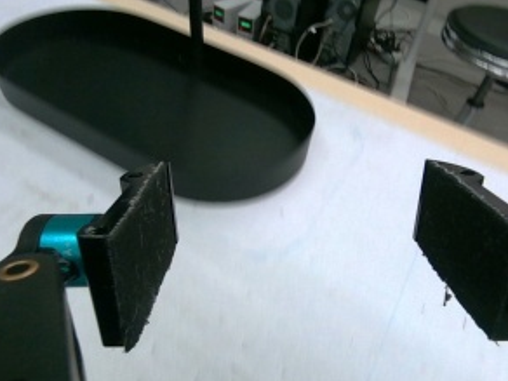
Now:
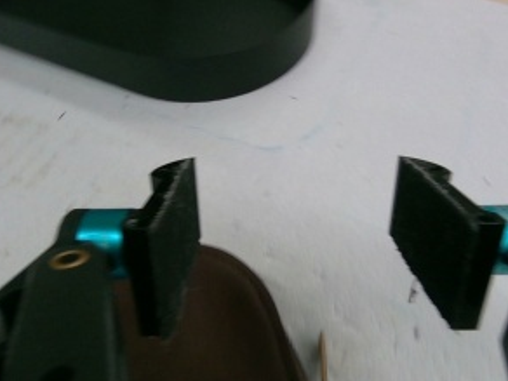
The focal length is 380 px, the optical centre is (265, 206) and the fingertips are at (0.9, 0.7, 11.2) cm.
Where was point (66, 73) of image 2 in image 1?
[99, 161]
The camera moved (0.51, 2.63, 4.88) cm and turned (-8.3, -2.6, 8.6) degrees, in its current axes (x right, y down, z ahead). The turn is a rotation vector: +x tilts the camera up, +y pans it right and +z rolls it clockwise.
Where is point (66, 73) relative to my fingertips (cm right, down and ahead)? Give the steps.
Same point in image 1: (99, 161)
Lens distortion: small
Without the rotation = (99, 161) rotated by (8.3, 2.6, -8.6) degrees = (107, 130)
Disparity in y = 130 - 73 = 57 px
Pixels from centre = 130 - 206 = -76 px
Depth = (focal length · move down - pixels from centre · move ahead) / disparity = (380 · 2.63 - (-76) · 4.88) / 57 = (999.4 - (-370.88)) / 57 = 1370.28 / 57 = 24.0 cm
Right of the camera ≈ -12.7 cm
Down from the camera ≈ -8.5 cm
Offset = (right, down, depth) - fingertips = (-12.7, -8.5, 24.0) - (0.9, 0.7, 11.2) = (-13.6, -9.2, 12.8) cm
Between the fingers? no
